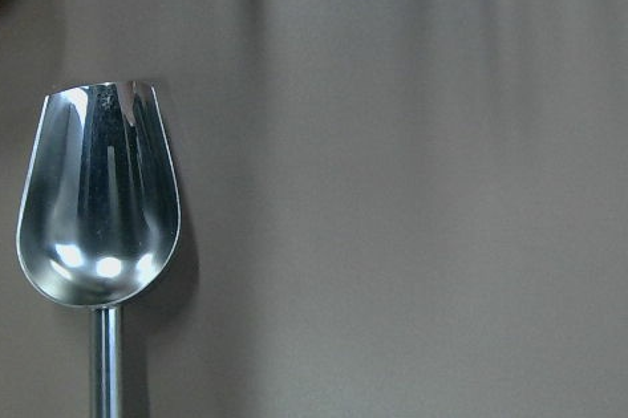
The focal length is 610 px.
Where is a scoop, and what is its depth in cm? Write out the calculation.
Position in the image: (100, 216)
Edges: (19, 258), (146, 287)
Size in the image = √((146 - 19)² + (287 - 258)²) = 130 px
True size ≈ 7.5 cm
Distance from the camera = focal length · true size / size in the image = 610 · 7.5 / 130 = 35.2 cm
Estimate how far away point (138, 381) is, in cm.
39.5
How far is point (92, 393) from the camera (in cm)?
34.7
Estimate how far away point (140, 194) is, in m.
0.38
